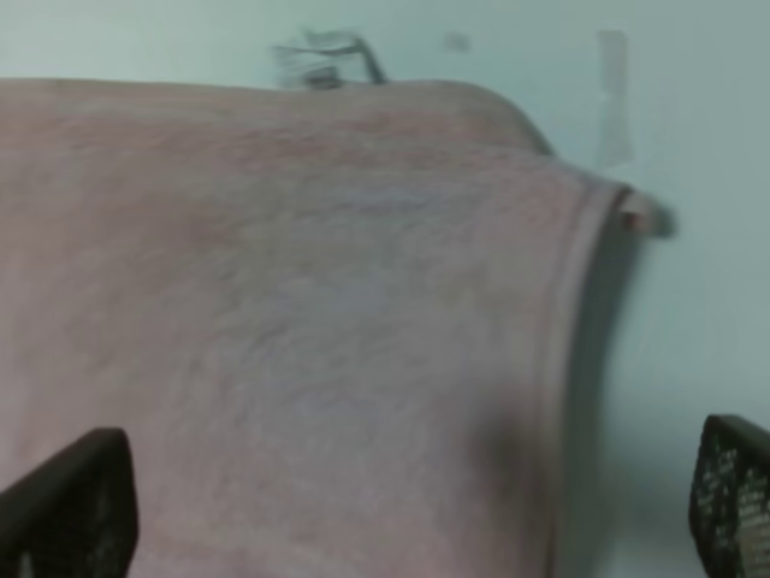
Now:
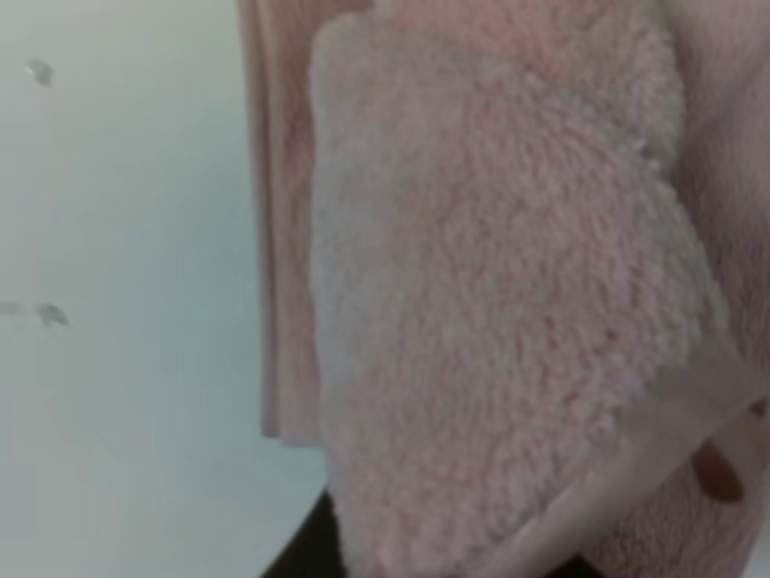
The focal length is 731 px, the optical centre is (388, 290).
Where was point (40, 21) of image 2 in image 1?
[50, 40]
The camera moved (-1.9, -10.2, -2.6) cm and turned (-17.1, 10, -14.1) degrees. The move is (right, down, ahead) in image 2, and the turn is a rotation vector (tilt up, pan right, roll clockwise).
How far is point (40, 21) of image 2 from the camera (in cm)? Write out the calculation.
In image 1: (50, 40)
Lens distortion: small
Without the rotation = (50, 40) rotated by (17.1, -10, 14.1) degrees = (-81, -414)
Disparity in y = -414 - 21 = -435 px
Pixels from centre = -414 - 290 = -704 px
Depth = (focal length * move down - pixels from centre * move ahead) / disparity = (731 * (-10.2) - (-704) * (-2.6)) / (-435) = (-7456.2 - 1830.4) / (-435) = -9286.6 / (-435) = 21.3 cm
